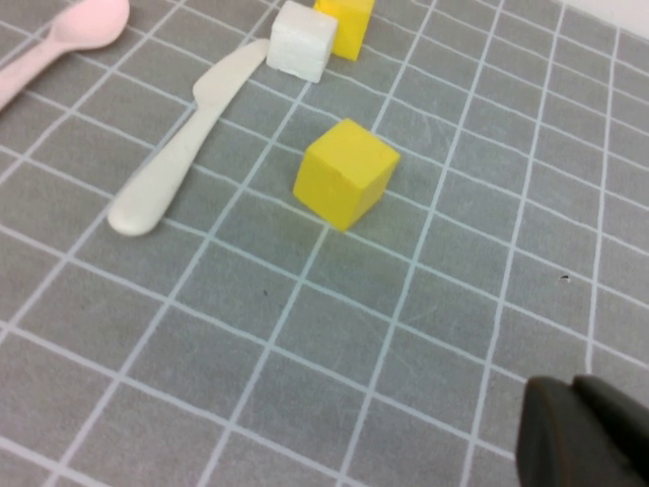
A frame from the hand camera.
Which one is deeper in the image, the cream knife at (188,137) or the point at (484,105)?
The point at (484,105)
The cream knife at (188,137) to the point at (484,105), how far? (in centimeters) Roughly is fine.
20 centimeters
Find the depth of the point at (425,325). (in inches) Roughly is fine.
12 inches
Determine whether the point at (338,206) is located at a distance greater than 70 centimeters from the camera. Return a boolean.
False
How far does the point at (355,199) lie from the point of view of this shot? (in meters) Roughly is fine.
0.30 meters
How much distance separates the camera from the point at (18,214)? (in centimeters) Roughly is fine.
28 centimeters
